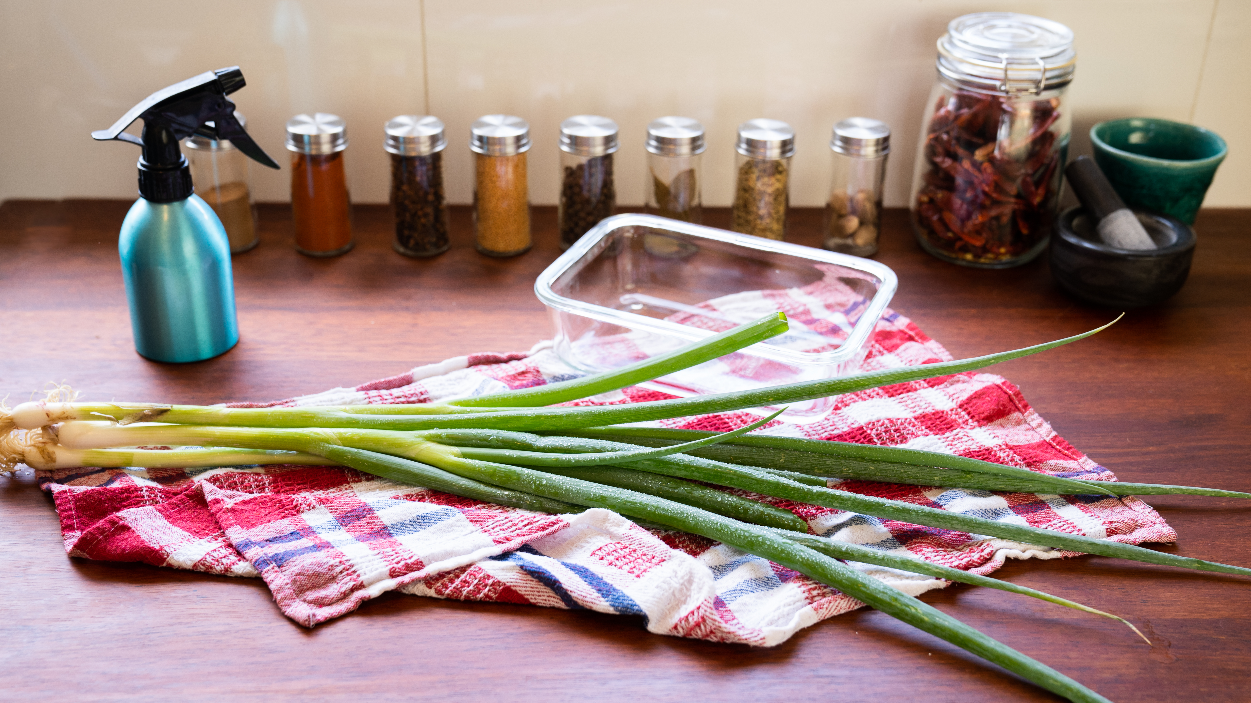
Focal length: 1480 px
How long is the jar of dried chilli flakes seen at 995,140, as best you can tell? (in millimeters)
Looks like 162 millimetres.
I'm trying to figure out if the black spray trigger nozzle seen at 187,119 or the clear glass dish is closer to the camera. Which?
Closer: the black spray trigger nozzle
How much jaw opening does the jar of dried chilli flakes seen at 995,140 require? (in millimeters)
My estimate is 93 millimetres.
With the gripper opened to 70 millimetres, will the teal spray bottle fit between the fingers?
Yes
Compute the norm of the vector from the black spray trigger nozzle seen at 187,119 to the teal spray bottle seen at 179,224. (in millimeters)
Close to 57 millimetres.
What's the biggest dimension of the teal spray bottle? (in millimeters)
close to 154 millimetres
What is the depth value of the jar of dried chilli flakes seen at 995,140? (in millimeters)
Depth: 926 millimetres.
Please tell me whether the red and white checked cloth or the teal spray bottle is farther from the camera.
The teal spray bottle, it's more distant.
